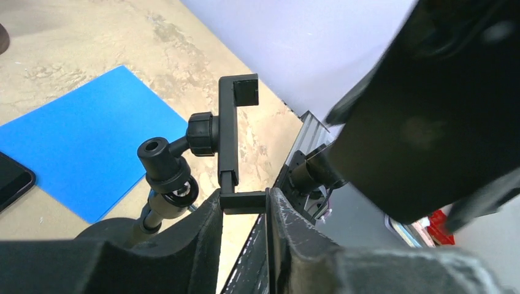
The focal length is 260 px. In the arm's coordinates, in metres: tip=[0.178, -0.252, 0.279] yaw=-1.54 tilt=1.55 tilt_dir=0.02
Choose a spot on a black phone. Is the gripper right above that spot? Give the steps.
Black phone: pixel (16, 177)
Going straight down, the gripper lands at: (128, 288)
Error right in the picture ≈ -0.155 m
Error up in the picture ≈ 0.090 m
Picture right, in the arm's axes = (cos(yaw), sin(yaw)) = (cos(-1.54), sin(-1.54)) = (0.031, -1.000)
Picture up, in the arm's axes = (-sin(yaw), cos(yaw)) = (1.000, 0.031)
Move = error right × picture right + error up × picture up = -0.155 × (0.031, -1.000) + 0.090 × (1.000, 0.031) = (0.085, 0.158) m
Target = tip + move = (0.178, -0.252) + (0.085, 0.158) = (0.263, -0.094) m
Distance to move = √(0.085² + 0.158²) = 0.179 m
Lined up (within 0.02 m)? 0.179 ≥ 0.02, so no
